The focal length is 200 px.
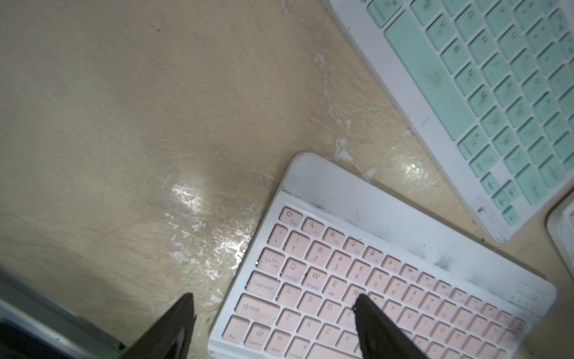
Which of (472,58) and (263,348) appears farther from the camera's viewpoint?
(263,348)

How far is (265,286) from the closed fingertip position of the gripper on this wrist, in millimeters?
56

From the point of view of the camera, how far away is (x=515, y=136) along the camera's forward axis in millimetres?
135

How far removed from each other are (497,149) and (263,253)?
17.3 cm

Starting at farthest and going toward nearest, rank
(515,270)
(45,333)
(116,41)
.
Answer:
(515,270) > (45,333) > (116,41)

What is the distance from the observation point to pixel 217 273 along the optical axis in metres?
0.139

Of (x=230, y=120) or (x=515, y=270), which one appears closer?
(x=230, y=120)

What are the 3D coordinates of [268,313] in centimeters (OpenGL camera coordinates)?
(-0.8, -9.7, -15.0)

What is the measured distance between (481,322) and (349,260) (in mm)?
141

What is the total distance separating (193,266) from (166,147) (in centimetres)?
7.6

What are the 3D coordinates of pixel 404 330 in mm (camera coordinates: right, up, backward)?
(105, -121, -167)

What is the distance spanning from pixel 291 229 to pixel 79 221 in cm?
13.0

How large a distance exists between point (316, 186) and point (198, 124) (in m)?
0.080

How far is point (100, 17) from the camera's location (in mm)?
100

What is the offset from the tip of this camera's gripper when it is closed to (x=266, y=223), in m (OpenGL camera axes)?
(-0.009, 0.020, -0.038)

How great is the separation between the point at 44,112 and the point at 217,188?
97 mm

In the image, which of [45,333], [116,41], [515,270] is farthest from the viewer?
[515,270]

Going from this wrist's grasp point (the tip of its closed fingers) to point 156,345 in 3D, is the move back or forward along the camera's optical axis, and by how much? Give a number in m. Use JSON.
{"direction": "back", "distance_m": 0.031}

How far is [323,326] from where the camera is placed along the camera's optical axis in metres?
0.158

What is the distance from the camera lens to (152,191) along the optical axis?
122 millimetres

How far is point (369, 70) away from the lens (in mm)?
118

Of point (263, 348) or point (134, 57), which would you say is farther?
point (263, 348)

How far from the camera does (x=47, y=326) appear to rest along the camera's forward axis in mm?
130

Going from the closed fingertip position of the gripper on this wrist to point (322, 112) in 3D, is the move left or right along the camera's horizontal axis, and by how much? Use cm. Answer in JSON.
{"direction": "right", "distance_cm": 2.6}

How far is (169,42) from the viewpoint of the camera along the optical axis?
0.346ft

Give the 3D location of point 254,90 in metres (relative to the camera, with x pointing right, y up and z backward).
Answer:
(-0.014, 0.045, -0.115)

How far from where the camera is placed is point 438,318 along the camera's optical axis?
16.8cm
